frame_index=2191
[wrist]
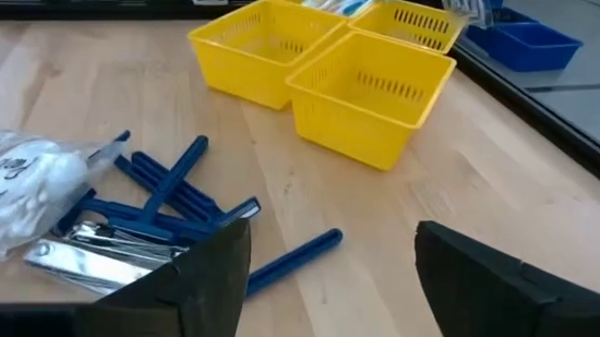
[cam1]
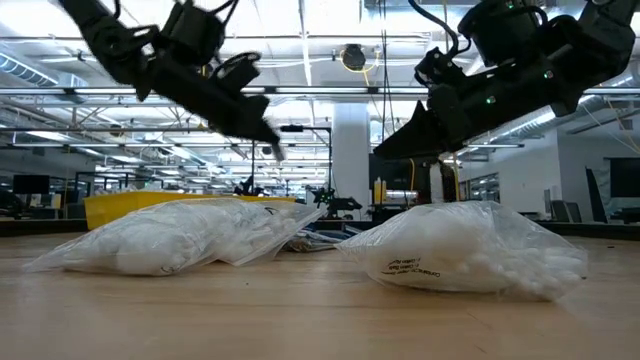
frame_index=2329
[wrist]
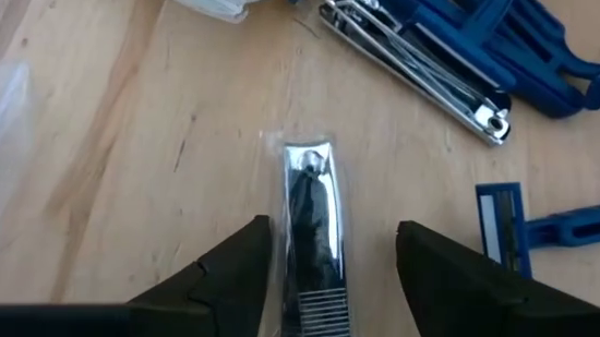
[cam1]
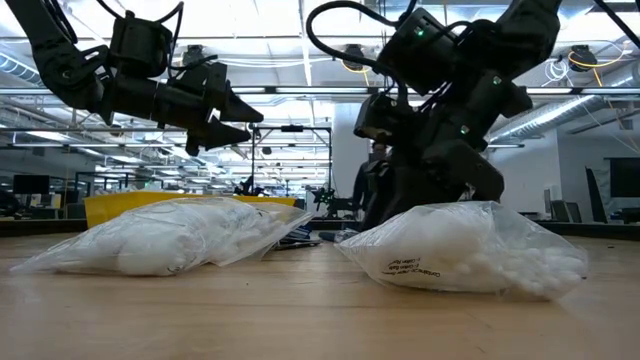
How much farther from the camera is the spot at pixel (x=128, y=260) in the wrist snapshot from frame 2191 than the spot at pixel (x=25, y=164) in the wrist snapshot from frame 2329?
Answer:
4.6 in.
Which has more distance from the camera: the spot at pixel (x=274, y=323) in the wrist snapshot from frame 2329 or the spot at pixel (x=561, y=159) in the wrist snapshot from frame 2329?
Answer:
The spot at pixel (x=561, y=159) in the wrist snapshot from frame 2329.
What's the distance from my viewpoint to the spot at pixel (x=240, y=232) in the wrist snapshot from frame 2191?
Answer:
3.7 in.
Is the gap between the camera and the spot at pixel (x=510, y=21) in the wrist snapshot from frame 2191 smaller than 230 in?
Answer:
Yep.
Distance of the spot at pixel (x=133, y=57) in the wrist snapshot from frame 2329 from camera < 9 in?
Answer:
Yep.
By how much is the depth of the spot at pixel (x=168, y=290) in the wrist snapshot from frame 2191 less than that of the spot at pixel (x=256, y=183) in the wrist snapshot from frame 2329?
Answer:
1.2 in.
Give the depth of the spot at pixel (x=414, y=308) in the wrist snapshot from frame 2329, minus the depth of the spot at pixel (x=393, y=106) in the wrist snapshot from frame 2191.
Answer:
-11.7 in.
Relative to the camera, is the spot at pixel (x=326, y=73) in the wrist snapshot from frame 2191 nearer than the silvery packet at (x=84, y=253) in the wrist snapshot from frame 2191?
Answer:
Nope.
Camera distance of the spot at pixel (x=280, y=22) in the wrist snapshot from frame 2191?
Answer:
17.2 in.
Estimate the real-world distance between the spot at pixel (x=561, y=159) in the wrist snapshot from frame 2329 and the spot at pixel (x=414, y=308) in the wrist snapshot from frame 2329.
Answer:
2.6 in.
